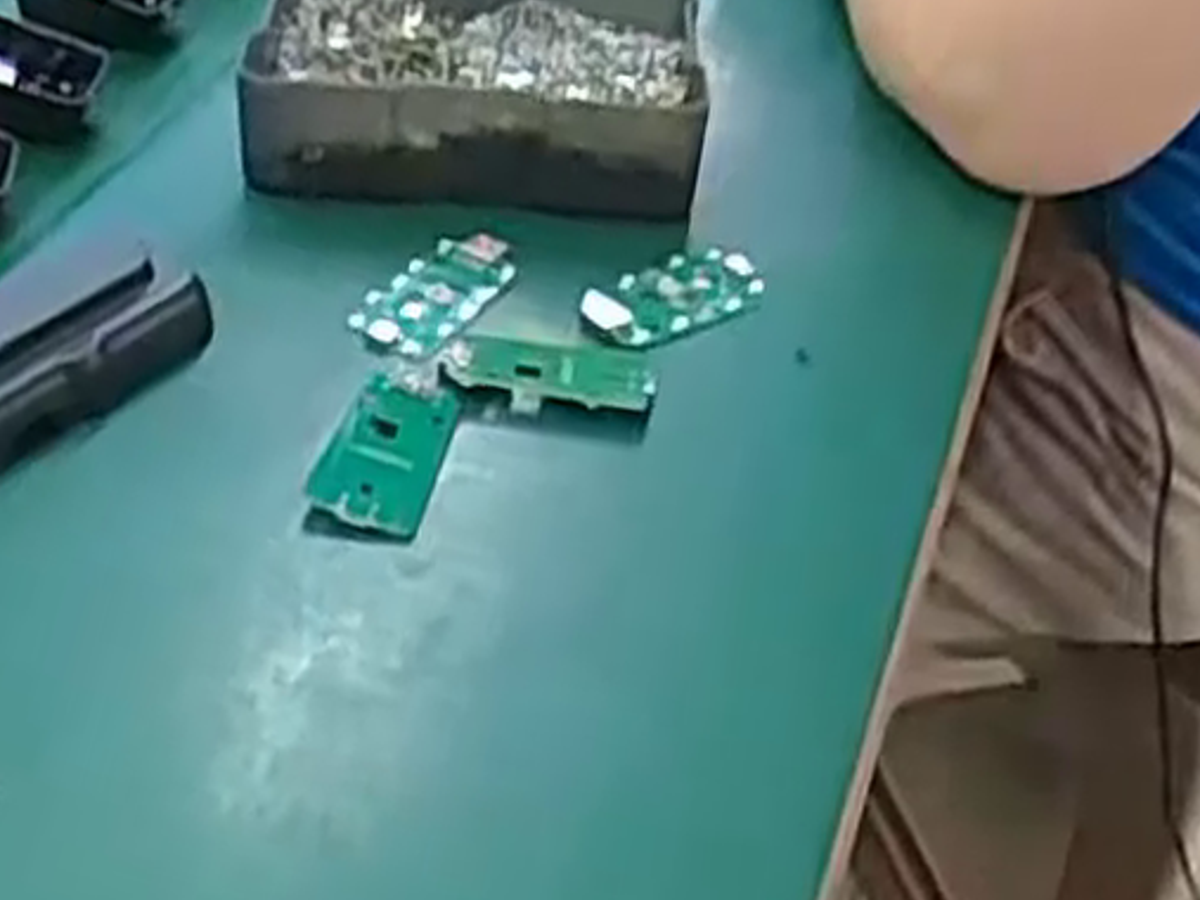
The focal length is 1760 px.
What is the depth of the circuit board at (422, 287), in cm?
56.8
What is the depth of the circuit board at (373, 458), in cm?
50.0
